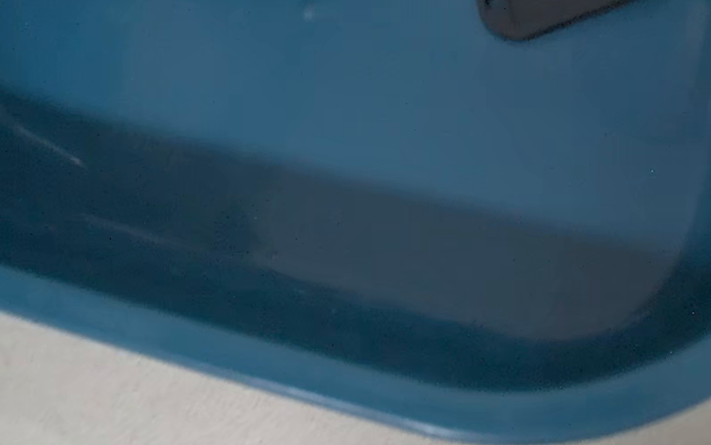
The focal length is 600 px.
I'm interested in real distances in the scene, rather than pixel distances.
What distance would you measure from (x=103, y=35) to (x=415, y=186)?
0.335ft

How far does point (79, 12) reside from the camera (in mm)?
202

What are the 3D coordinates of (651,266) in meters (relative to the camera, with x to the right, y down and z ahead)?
(0.065, 0.009, 0.122)

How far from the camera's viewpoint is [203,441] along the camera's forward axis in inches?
5.98

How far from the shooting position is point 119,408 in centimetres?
16.3

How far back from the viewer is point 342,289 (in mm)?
148

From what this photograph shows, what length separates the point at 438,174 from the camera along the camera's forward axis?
0.483 ft

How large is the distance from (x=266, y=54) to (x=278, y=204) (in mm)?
40

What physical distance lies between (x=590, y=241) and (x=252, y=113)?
9.3cm

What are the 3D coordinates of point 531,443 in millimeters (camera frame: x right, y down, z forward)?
(19, 23, 62)

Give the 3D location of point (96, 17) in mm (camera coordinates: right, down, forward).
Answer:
(-68, -52, 199)

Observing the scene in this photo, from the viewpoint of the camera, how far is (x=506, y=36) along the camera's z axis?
14.9 cm

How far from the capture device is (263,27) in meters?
0.178

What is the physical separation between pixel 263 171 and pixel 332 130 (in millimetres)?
20

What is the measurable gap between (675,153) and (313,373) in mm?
100

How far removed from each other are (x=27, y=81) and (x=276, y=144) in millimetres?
79

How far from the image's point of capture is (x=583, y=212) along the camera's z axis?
131 millimetres

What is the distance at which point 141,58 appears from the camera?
189mm
